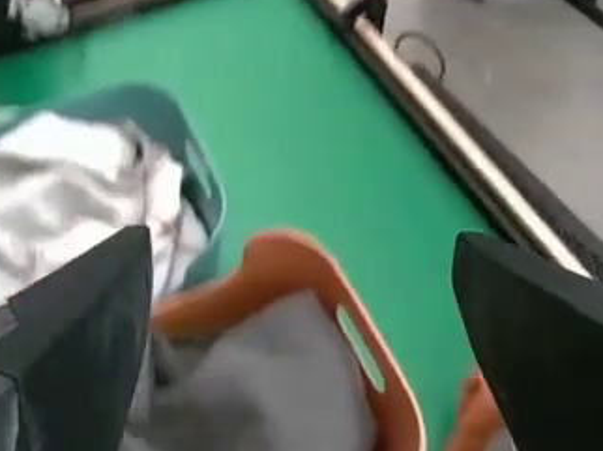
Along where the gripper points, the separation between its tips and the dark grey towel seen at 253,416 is 17.4 cm.
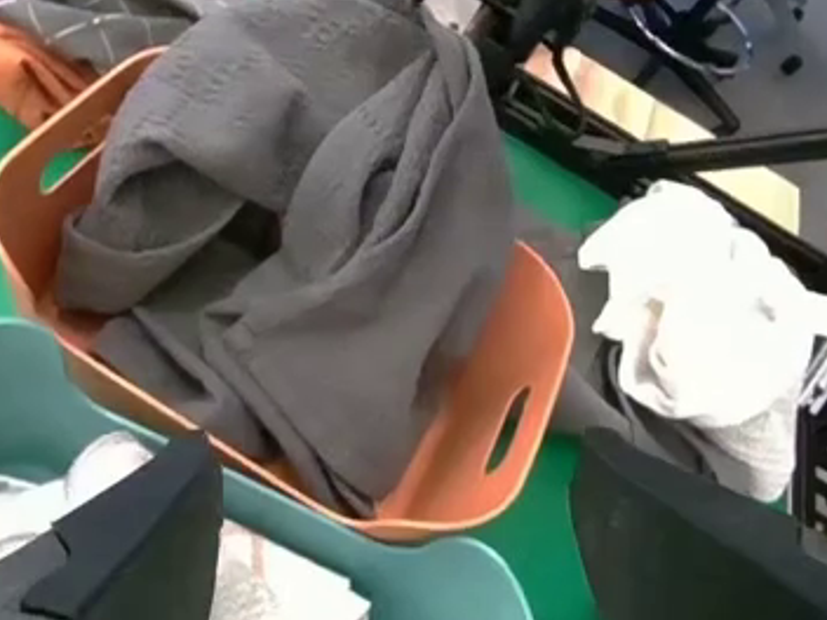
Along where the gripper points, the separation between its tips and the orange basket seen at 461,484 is 25.4 cm.
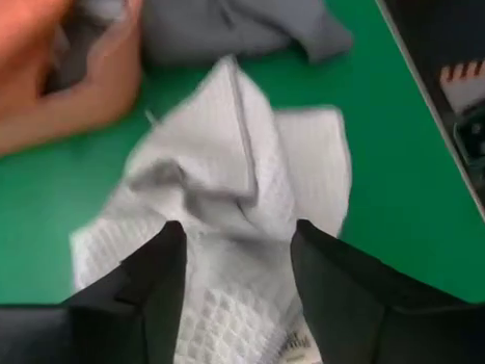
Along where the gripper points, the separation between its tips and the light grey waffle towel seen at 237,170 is 15.3 cm.
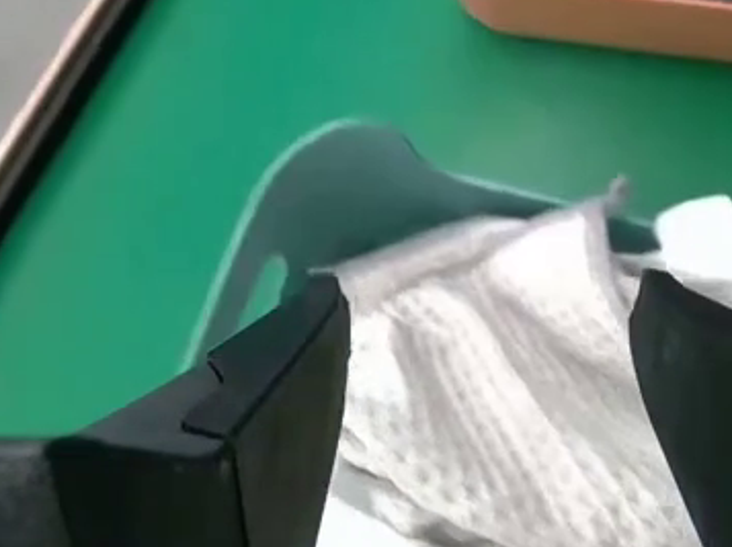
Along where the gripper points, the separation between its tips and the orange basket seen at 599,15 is 25.5 cm.
